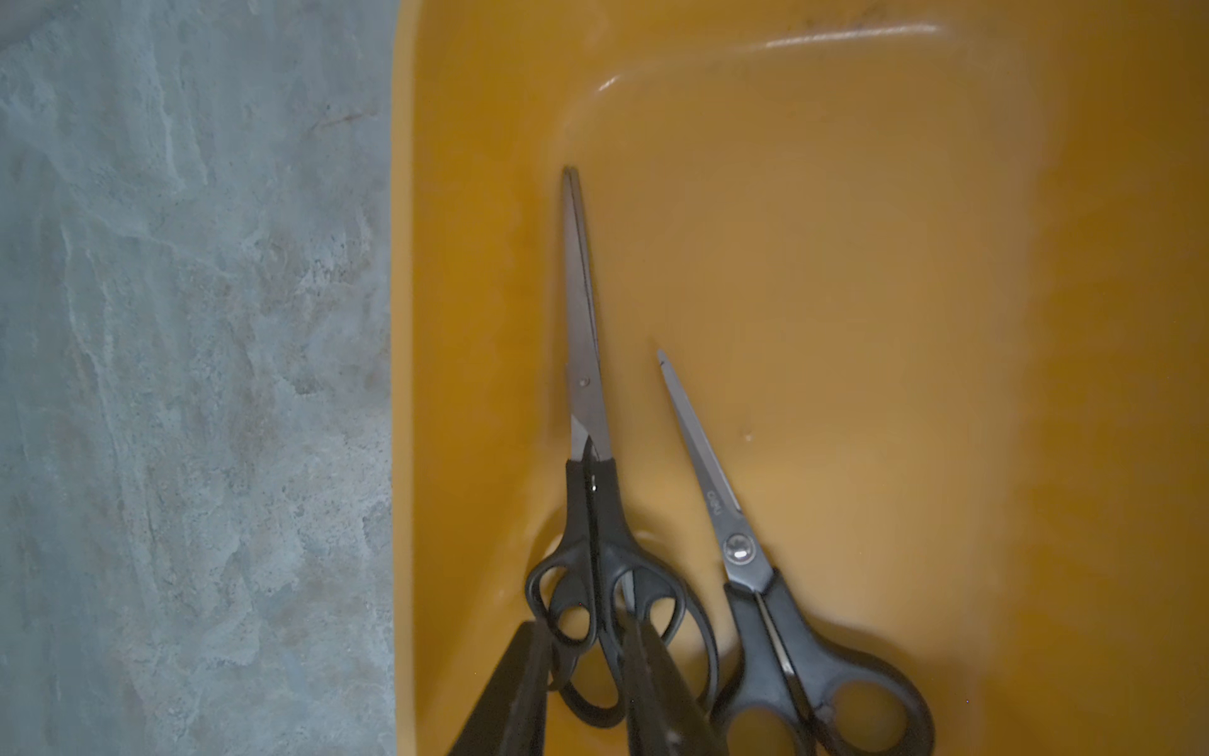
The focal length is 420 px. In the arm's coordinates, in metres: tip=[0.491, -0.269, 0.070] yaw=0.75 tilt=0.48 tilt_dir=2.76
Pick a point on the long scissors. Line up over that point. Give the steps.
Long scissors: at (583, 366)
Where the gripper would land: (618, 557)
Offset right in the image ≈ -0.013 m
Offset up in the image ≈ 0.058 m
Image right, in the arm's axes = (cos(yaw), sin(yaw)) = (cos(0.75), sin(0.75)) = (0.732, 0.682)
Image up, in the arm's axes = (-sin(yaw), cos(yaw)) = (-0.682, 0.732)
Move = offset right × image right + offset up × image up = -0.013 × (0.732, 0.682) + 0.058 × (-0.682, 0.732) = (-0.049, 0.034) m
Target = tip + move = (0.491, -0.269) + (-0.049, 0.034) = (0.442, -0.235) m
Distance to move = √((-0.049)² + 0.034²) = 0.060 m
Lined up already (within 0.02 m)? 0.060 ≥ 0.02, so no
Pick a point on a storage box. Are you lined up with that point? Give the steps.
Storage box: at (851, 262)
Where the gripper would land: (618, 557)
Offset right in the image ≈ 0.067 m
Offset up in the image ≈ 0.085 m
Image right, in the arm's axes = (cos(yaw), sin(yaw)) = (cos(0.75), sin(0.75)) = (0.732, 0.682)
Image up, in the arm's axes = (-sin(yaw), cos(yaw)) = (-0.682, 0.732)
Move = offset right × image right + offset up × image up = 0.067 × (0.732, 0.682) + 0.085 × (-0.682, 0.732) = (-0.009, 0.108) m
Target = tip + move = (0.491, -0.269) + (-0.009, 0.108) = (0.482, -0.161) m
Distance to move = √((-0.009)² + 0.108²) = 0.108 m
Lined up (within 0.02 m)? 0.108 ≥ 0.02, so no
